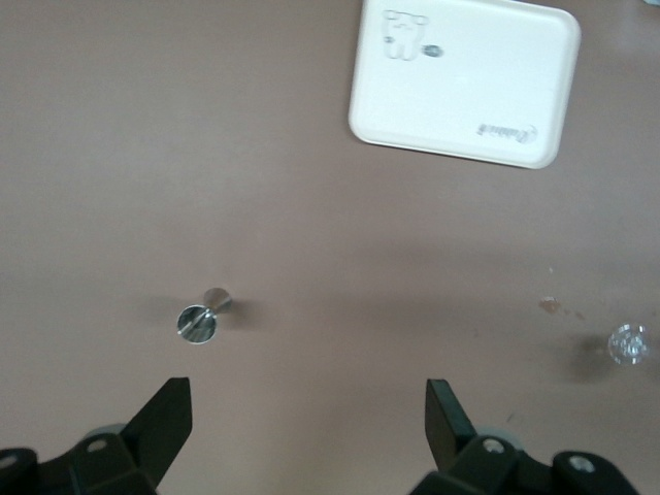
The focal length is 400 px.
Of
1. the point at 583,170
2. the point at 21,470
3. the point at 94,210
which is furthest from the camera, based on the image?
the point at 583,170

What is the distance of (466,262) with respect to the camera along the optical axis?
60.8 cm

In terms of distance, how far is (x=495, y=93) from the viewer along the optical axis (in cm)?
57.5

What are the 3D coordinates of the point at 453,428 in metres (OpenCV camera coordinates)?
(0.035, 0.051, 0.115)

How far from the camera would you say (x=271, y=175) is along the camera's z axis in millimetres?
570

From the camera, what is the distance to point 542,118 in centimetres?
58.5

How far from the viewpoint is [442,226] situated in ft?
1.961

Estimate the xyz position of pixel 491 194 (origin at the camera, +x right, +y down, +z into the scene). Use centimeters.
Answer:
(23.7, -8.6, 59.6)

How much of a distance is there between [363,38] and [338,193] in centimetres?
21.6

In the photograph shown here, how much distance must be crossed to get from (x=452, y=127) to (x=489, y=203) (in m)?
0.126

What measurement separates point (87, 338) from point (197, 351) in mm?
160

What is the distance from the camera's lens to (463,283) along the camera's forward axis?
612 mm

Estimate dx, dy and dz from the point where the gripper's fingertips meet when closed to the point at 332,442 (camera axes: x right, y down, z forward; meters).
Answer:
(0.009, 0.241, 0.468)

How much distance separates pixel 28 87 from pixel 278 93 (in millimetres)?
334

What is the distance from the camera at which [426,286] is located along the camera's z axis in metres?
0.608

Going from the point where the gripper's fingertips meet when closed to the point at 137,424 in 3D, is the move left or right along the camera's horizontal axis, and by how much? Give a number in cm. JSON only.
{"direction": "left", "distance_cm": 4.7}

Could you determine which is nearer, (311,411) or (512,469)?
(512,469)

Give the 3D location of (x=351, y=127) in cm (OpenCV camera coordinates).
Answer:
(2.5, -17.7, 56.9)

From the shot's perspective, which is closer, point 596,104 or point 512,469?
point 512,469

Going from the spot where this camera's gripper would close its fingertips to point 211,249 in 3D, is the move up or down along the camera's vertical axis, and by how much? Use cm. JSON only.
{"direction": "up", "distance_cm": 6.6}

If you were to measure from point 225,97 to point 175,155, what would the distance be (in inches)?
4.17

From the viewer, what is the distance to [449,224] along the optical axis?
1.961ft

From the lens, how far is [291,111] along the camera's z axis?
561 mm

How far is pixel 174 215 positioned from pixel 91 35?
10.18 inches

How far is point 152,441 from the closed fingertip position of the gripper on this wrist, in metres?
0.063

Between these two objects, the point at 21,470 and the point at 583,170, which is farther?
the point at 583,170

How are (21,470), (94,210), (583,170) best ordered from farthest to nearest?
(583,170) → (94,210) → (21,470)
